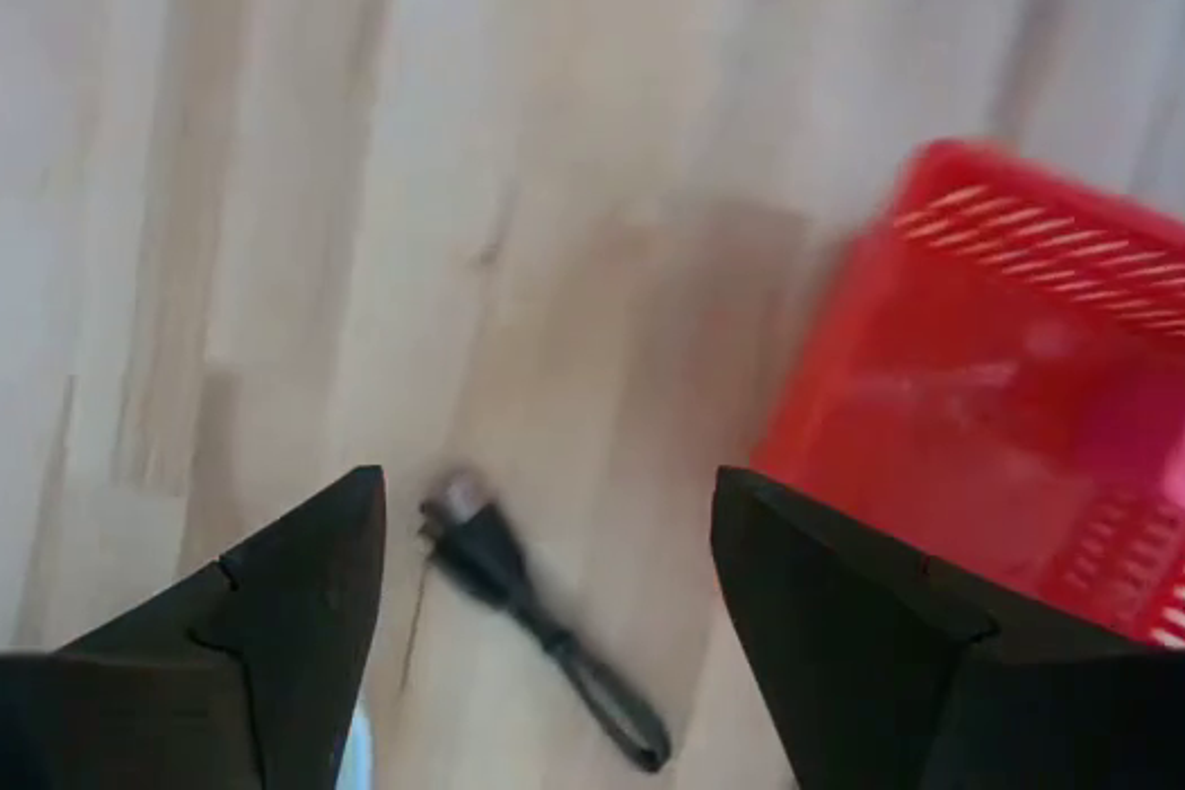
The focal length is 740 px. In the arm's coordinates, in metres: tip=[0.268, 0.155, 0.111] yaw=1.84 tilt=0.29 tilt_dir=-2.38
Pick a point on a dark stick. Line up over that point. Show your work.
Dark stick: pixel (536, 617)
Spot straight below the gripper: (582, 394)
Error right in the picture: about -0.013 m
Error up in the picture: about -0.071 m
Picture right, in the arm's axes = (cos(yaw), sin(yaw)) = (cos(1.84), sin(1.84)) = (-0.266, 0.964)
Picture up, in the arm's axes = (-sin(yaw), cos(yaw)) = (-0.964, -0.266)
Move = error right * picture right + error up * picture up = -0.013 * (-0.266, 0.964) + (-0.071) * (-0.964, -0.266) = (0.072, 0.006) m
Goal = tip + move = (0.268, 0.155) + (0.072, 0.006) = (0.340, 0.161) m
Distance to move = sqrt(0.072^2 + 0.006^2) = 0.072 m
Lined up already (within 0.02 m)? 0.072 >= 0.02, so no
